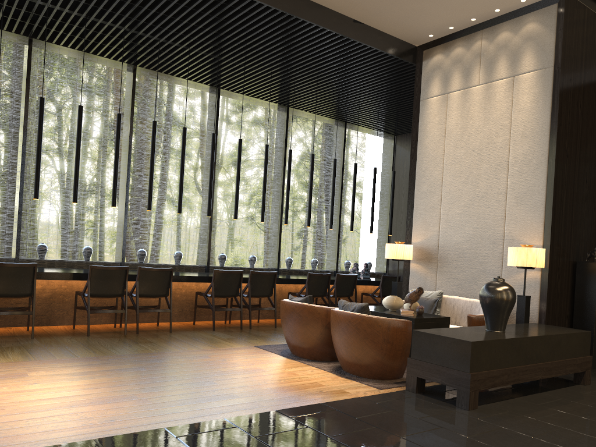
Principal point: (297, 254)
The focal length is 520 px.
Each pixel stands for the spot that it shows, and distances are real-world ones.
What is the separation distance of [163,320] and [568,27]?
6.27m

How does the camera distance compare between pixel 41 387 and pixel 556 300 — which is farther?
pixel 556 300

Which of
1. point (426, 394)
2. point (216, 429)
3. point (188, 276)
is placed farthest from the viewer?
point (188, 276)

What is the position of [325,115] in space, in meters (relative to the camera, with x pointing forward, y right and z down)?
(10.52, 0.56, -2.83)

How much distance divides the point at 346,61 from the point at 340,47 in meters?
0.55

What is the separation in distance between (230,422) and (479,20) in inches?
230

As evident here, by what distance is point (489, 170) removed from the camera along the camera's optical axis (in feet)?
20.9

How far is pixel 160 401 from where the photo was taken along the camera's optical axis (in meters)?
3.64

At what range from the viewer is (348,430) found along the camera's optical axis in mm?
3253

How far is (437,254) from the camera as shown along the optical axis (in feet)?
22.8

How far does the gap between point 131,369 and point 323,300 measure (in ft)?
13.9

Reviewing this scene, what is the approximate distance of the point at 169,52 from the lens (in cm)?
767

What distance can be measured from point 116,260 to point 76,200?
5.73 ft

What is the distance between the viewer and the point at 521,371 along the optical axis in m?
4.26

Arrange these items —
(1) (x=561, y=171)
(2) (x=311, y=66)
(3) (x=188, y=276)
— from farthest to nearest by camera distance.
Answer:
(2) (x=311, y=66) > (3) (x=188, y=276) > (1) (x=561, y=171)

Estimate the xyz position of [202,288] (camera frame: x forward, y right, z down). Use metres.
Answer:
(7.73, -1.44, 0.52)

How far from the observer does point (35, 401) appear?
11.4ft

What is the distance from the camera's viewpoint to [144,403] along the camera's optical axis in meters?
3.58

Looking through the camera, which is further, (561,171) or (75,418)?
(561,171)

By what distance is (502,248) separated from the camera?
619cm

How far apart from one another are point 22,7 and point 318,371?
18.8ft

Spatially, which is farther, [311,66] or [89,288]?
[311,66]

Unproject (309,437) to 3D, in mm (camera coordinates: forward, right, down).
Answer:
(3075, 71, 1098)
